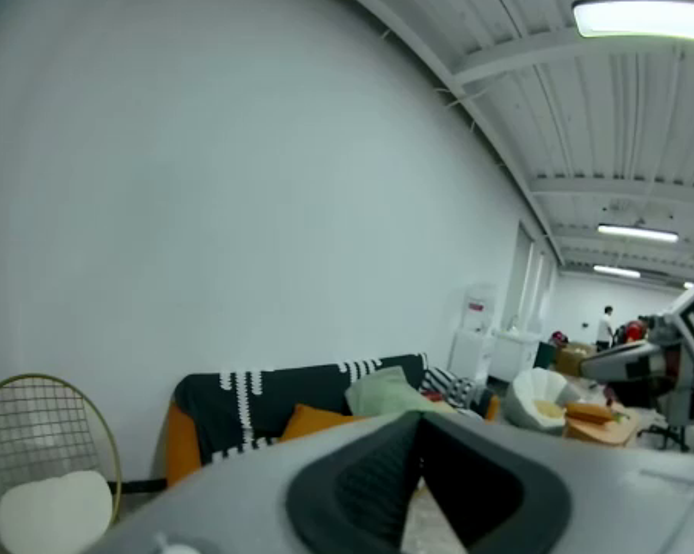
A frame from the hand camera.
Of the surface at (528,114) and the surface at (403,405), which is a longer way from the camera?
The surface at (528,114).
How far into the scene is the surface at (258,301), counting from the camera (m)? No need to be exact.
1.0 m.
delta depth the surface at (533,318) vs the surface at (399,329) (m)? No need to be exact.
2.5 m.
